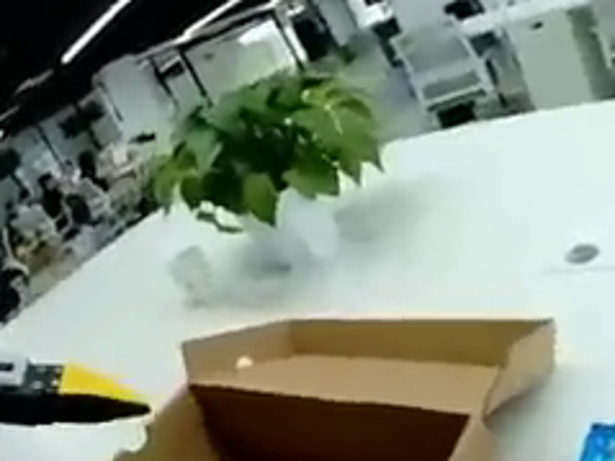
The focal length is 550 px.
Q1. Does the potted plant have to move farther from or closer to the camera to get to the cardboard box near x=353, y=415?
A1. Closer.

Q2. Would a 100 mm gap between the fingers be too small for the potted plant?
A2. Yep.

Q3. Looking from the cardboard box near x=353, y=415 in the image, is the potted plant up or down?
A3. Up.

